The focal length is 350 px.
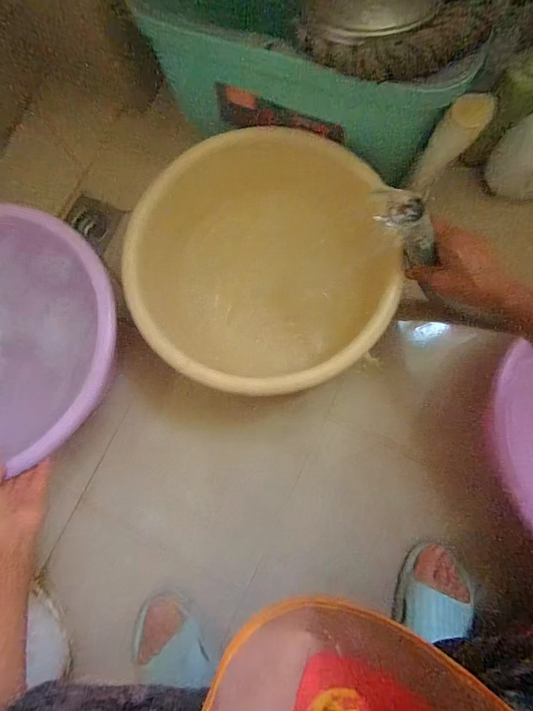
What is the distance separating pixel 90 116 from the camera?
2.136 ft

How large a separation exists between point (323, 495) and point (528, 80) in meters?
0.68

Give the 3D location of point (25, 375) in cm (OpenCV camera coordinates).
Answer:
(-34.8, 2.9, 50.3)

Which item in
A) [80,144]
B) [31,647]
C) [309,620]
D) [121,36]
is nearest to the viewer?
[309,620]

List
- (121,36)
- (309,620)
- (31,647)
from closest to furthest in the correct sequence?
(309,620) → (31,647) → (121,36)

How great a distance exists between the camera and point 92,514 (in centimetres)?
56.8

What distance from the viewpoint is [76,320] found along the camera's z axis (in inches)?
19.66

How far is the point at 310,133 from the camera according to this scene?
0.52 m

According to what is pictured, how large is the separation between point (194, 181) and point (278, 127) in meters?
0.15

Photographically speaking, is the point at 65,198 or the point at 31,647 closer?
the point at 31,647

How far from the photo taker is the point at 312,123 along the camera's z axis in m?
0.51

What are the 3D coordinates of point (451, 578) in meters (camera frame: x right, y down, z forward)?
(0.262, 0.316, 0.493)

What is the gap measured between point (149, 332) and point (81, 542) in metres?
0.37

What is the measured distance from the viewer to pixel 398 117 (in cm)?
47.3

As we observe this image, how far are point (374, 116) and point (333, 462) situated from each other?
0.52 meters

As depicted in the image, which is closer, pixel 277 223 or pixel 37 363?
pixel 37 363

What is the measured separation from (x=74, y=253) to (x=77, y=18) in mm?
415

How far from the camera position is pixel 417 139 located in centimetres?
47.8

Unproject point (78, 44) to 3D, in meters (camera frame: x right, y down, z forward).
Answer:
(-0.320, -0.528, 0.591)

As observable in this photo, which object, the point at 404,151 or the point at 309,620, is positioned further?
the point at 404,151

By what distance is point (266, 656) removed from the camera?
252mm

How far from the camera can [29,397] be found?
49.6 centimetres

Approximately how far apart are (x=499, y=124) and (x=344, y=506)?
65.2 centimetres
